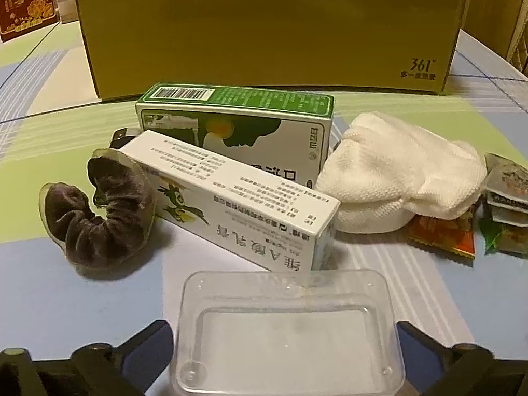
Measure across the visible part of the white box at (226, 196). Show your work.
True span ≈ 4.5 cm
Edge pixels: (210, 241), (239, 162)
Span in pixels = √((239 - 210)² + (241 - 162)²) = 84 px
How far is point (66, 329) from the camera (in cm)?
16.8
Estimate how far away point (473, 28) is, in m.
0.845
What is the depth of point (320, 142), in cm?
21.1
